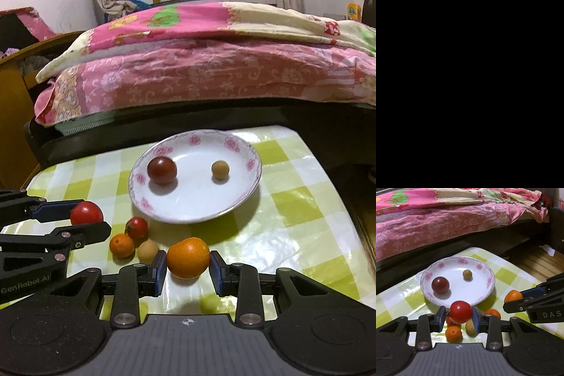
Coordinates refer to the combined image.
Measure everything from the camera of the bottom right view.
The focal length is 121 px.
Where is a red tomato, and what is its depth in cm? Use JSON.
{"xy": [460, 312], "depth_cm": 14.1}
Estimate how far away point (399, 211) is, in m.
0.288
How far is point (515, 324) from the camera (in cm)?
8.2
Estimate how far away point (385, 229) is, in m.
0.265
